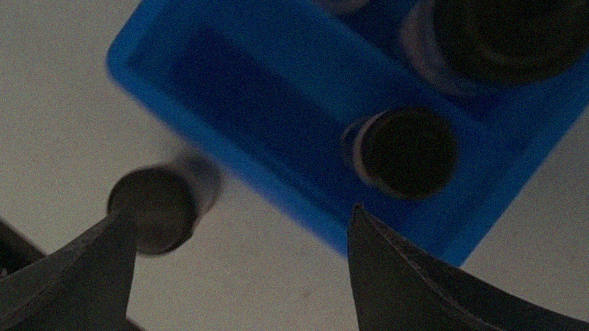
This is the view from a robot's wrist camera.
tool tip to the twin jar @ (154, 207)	4 inches
